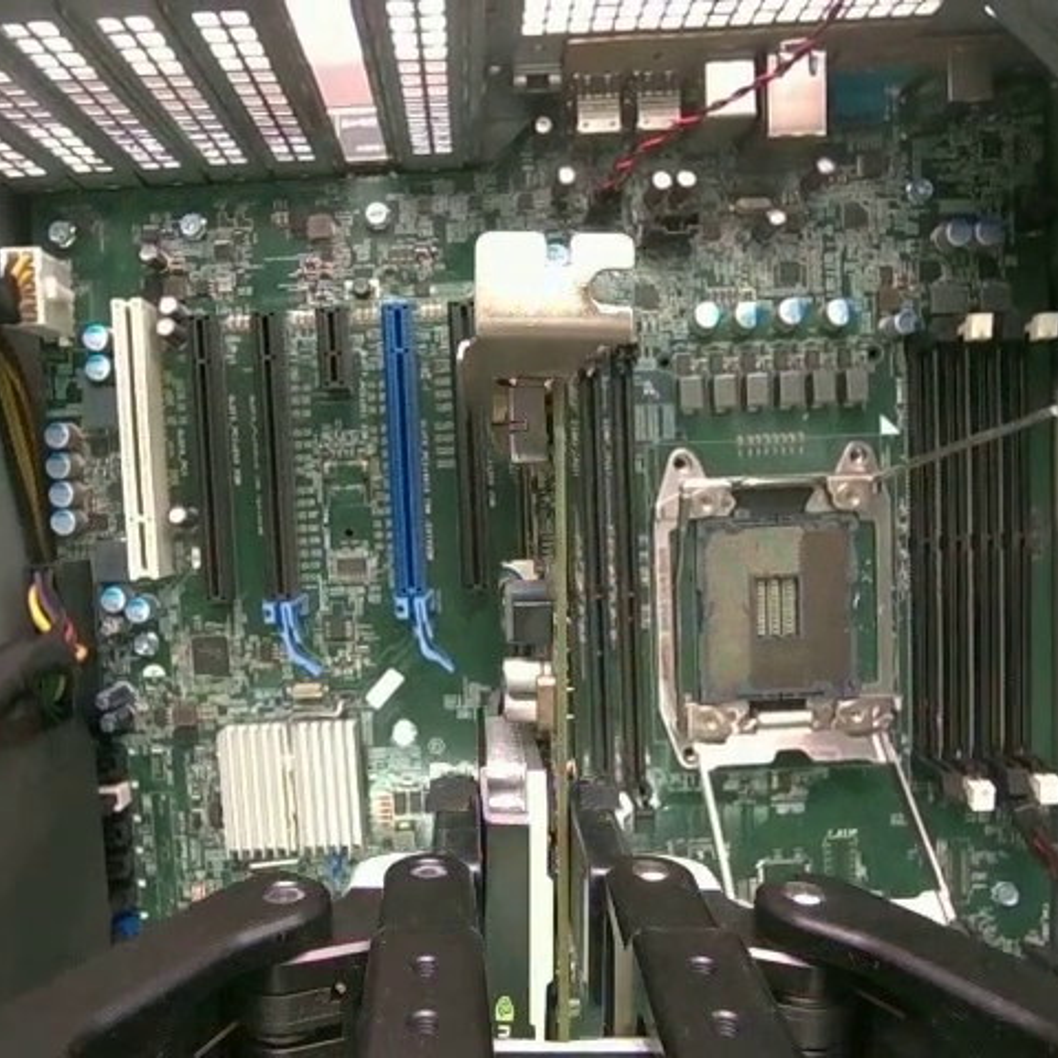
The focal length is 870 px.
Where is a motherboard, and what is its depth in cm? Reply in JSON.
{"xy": [320, 545], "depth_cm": 28.0}
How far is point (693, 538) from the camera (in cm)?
27.9
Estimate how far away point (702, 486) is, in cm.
27.4
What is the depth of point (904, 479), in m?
0.278
